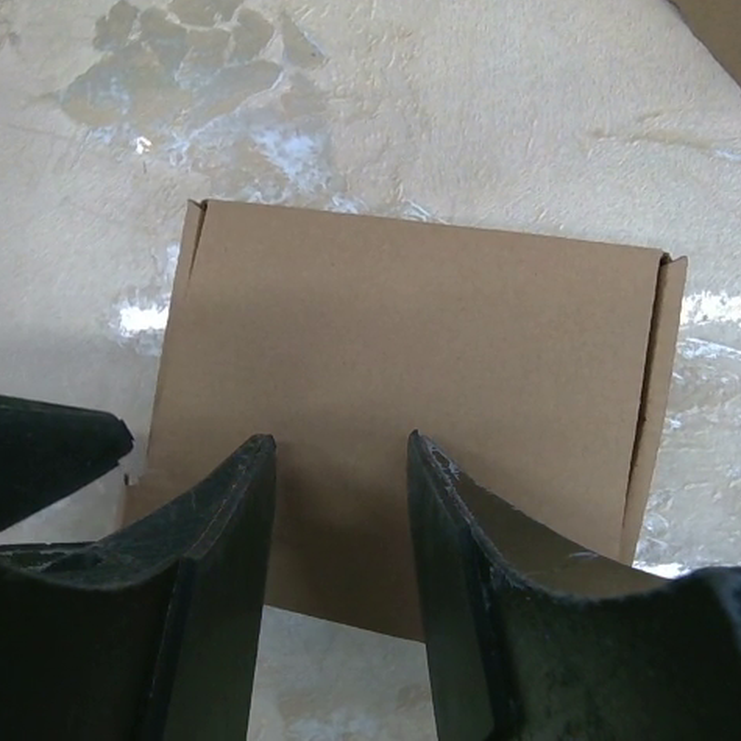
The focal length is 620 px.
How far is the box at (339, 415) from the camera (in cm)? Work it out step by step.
Actual span ≈ 12.9 cm
Opposite edges: (158, 390), (654, 461)
Span in the image = √((654 − 158)² + (461 − 390)²) = 501 px
Depth = focal length × actual span / span in the image = 620 × 12.9 / 501 = 16.0 cm
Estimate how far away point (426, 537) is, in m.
0.112
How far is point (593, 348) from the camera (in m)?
0.150
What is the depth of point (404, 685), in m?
0.185
